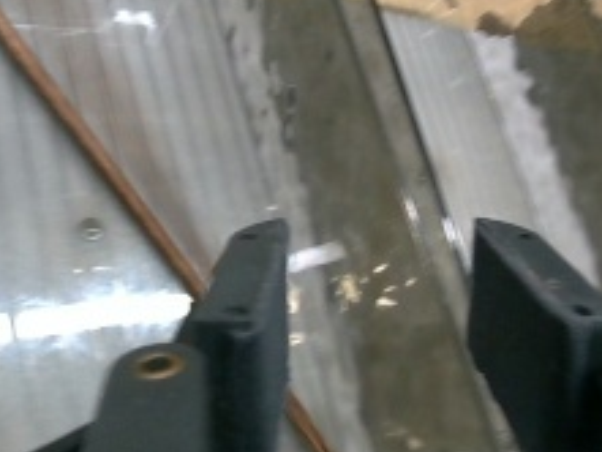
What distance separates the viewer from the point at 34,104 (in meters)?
0.213

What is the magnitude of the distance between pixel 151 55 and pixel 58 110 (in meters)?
0.049

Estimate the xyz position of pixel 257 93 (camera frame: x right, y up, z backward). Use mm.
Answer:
(-18, 55, -247)

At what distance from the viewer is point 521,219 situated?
1.059 ft

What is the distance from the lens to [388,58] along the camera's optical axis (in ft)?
0.658

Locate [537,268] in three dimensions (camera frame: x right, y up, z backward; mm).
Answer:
(34, -6, -84)

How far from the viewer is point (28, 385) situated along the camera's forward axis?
0.181 metres

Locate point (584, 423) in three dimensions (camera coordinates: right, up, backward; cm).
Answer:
(3.6, -2.5, -7.3)

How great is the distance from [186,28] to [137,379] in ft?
0.721

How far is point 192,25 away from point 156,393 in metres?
0.225

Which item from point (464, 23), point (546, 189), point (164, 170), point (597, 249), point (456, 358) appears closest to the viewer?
point (456, 358)

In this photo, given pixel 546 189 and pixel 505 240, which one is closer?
pixel 505 240

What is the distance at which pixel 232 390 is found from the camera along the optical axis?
73 millimetres

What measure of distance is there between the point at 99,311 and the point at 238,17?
136 mm

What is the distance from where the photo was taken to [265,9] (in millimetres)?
237

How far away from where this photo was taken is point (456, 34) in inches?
14.17

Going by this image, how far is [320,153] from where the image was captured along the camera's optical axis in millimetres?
218

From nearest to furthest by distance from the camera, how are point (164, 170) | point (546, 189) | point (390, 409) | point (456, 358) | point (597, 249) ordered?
point (456, 358) < point (390, 409) < point (164, 170) < point (597, 249) < point (546, 189)

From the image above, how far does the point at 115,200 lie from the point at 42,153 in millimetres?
29

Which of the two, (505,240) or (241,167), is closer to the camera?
(505,240)

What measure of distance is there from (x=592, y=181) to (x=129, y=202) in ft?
0.761

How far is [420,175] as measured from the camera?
18.9 cm

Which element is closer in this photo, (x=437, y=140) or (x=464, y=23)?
(x=437, y=140)
